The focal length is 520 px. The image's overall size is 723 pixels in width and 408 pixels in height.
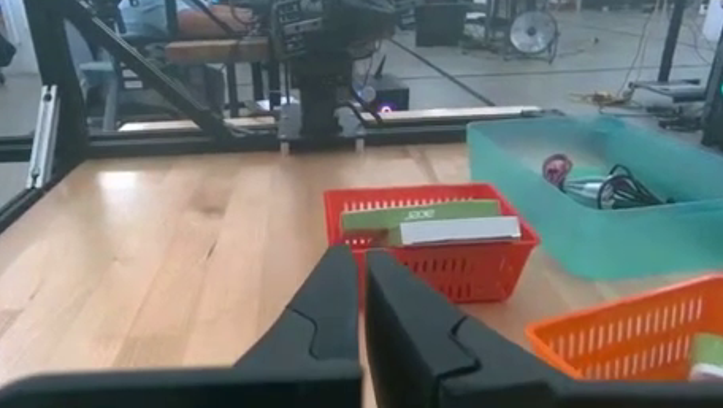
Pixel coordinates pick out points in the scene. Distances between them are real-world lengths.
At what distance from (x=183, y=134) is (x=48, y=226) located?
0.27 metres

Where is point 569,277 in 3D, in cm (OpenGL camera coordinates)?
(17.1, -6.0, -44.0)

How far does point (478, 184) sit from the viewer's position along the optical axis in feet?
1.56

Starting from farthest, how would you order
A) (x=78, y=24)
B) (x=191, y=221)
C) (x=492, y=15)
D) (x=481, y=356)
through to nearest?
(x=492, y=15), (x=78, y=24), (x=191, y=221), (x=481, y=356)

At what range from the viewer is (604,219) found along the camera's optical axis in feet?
1.35

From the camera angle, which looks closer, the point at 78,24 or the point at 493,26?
the point at 78,24

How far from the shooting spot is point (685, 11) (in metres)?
4.10

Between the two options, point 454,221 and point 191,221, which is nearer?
point 454,221

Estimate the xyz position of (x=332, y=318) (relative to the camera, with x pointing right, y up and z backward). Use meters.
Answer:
(-0.004, -0.016, -0.073)

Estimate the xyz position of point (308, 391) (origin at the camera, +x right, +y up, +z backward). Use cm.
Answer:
(-0.4, -1.3, -3.6)

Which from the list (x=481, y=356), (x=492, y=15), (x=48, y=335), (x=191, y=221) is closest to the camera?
(x=481, y=356)

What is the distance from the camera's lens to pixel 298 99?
764 millimetres

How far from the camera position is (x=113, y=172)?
658mm

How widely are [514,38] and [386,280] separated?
194.08 inches

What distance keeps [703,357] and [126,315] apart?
14.85 inches

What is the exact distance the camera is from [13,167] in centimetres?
71.8

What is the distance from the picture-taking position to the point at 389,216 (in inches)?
15.16

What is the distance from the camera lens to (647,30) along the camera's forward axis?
14.062 ft

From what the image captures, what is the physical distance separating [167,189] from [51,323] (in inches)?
10.12

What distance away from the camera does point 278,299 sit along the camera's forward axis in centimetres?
40.6

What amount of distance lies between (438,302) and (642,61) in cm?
488.5

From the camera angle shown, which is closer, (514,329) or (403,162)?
(514,329)

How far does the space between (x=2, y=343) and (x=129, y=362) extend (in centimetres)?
10.1
